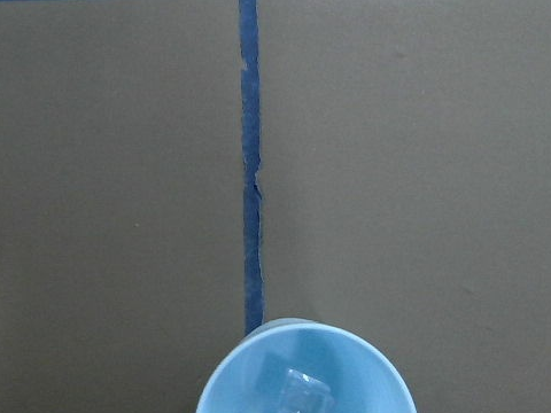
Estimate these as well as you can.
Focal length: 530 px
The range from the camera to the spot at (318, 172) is twenty-seven centimetres.
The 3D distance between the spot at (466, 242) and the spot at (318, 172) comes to eight centimetres.
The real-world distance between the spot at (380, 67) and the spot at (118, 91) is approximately fourteen centimetres.
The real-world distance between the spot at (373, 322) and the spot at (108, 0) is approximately twenty-two centimetres.
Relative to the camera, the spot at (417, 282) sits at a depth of twenty-seven centimetres.
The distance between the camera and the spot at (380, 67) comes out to twenty-eight centimetres.
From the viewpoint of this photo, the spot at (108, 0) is twenty-seven centimetres away.
